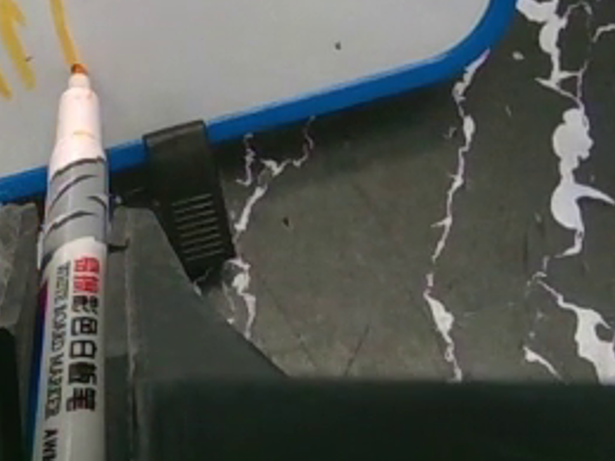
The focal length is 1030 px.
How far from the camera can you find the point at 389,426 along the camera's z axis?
0.117 ft

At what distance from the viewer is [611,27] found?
0.829ft

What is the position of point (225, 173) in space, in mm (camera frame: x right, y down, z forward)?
(-19, -13, 240)

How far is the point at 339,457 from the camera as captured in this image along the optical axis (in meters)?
0.04

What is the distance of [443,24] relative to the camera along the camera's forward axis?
0.23 meters

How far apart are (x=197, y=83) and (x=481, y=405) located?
7.31 inches

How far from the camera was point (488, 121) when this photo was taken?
0.24 meters

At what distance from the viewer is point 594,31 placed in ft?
0.83

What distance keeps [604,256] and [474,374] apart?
3.9cm

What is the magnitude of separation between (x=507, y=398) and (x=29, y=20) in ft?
0.58

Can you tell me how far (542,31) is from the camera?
0.826ft

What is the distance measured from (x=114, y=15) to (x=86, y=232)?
0.08 meters

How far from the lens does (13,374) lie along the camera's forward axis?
0.300 feet

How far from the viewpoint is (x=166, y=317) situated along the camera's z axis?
0.333 ft

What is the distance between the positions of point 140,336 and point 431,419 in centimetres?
6.3

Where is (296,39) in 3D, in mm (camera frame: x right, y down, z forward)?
(-3, -41, 218)

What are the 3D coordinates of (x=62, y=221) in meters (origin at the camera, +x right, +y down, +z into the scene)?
(-0.035, -0.001, 0.144)
